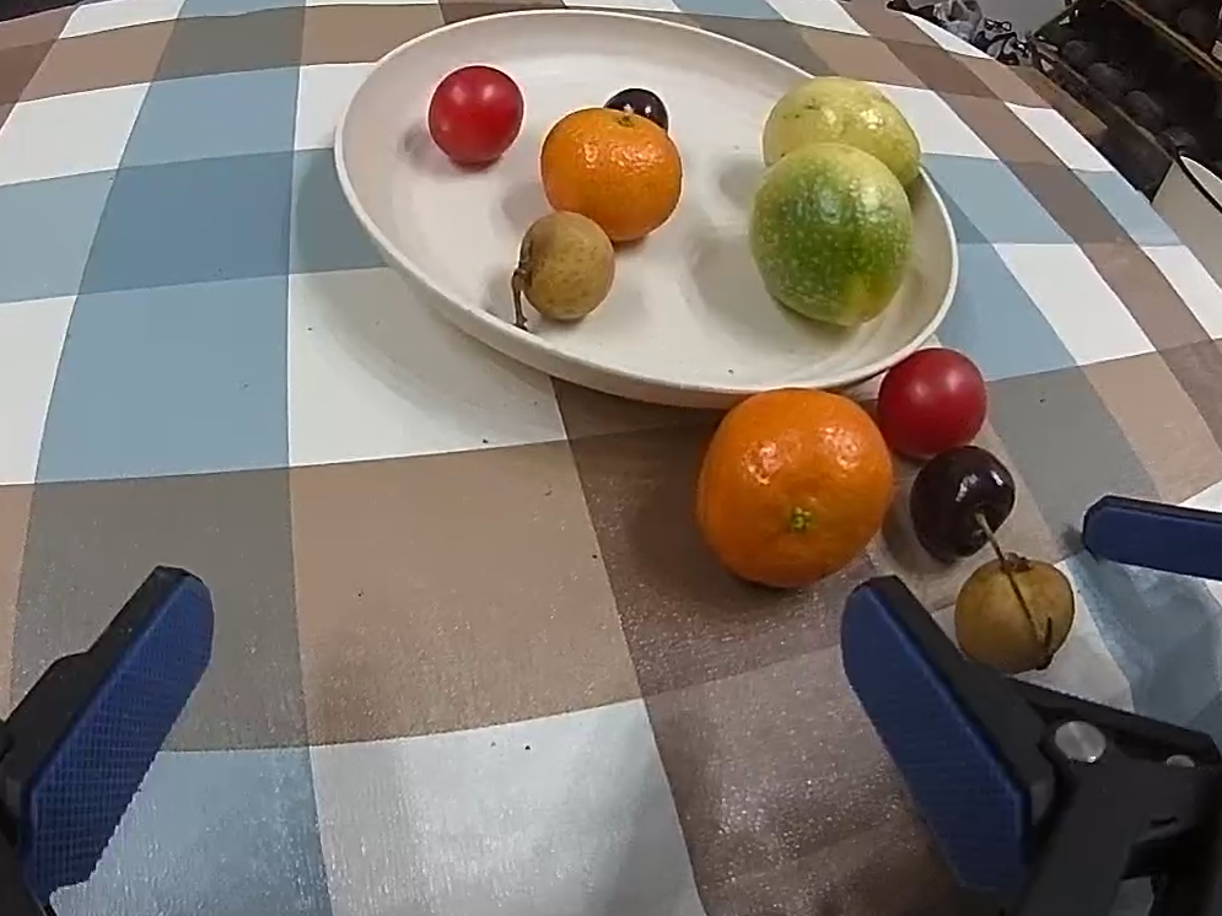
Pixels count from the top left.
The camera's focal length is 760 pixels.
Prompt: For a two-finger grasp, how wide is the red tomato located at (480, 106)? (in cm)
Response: 3.2

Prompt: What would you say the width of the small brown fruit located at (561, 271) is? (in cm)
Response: 2.6

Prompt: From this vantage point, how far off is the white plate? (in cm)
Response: 20.6

